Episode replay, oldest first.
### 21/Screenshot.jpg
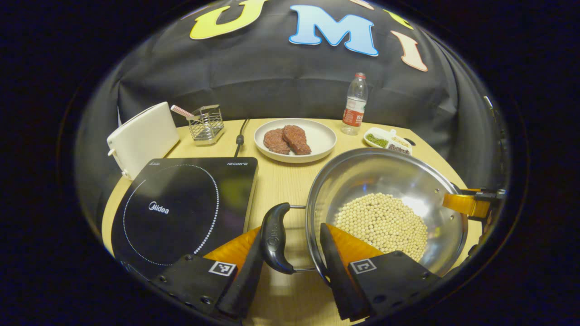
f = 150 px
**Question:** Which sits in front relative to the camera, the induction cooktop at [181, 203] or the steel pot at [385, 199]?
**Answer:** induction cooktop

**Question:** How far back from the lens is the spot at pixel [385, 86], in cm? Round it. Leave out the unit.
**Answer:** 42

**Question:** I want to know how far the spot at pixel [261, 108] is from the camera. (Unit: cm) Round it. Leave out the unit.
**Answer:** 50

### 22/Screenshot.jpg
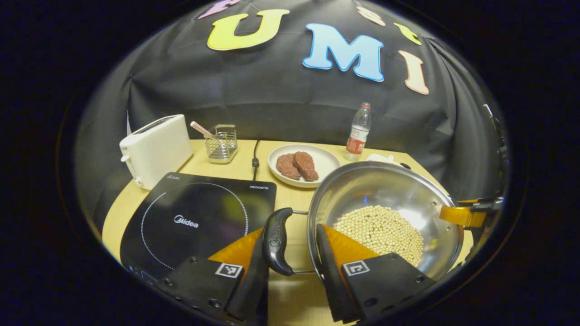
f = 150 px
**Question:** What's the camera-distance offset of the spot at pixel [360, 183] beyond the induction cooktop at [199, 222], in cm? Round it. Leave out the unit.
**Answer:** 5

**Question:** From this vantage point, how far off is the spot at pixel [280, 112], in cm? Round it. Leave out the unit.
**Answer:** 53

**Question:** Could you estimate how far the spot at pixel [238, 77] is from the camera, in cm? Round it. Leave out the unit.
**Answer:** 43

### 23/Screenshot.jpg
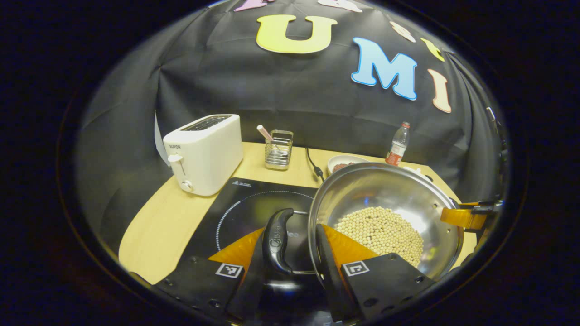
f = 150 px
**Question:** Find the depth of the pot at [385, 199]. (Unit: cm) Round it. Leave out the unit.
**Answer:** 23

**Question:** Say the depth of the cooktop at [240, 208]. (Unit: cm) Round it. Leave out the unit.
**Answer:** 24

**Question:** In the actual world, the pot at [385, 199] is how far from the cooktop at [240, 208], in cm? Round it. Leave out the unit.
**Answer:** 27

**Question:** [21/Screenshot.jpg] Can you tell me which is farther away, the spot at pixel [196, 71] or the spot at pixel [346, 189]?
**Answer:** spot at pixel [196, 71]

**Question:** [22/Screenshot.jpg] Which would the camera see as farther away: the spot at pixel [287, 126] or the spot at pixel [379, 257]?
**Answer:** spot at pixel [287, 126]

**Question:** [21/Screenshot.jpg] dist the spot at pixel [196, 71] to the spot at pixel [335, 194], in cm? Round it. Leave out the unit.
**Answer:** 63

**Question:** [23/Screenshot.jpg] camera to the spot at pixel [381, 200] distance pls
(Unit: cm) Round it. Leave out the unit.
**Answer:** 23

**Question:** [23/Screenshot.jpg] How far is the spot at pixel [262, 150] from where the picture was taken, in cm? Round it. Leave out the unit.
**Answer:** 57

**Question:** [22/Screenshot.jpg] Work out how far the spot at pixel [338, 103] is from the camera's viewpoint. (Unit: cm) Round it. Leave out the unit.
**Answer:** 51

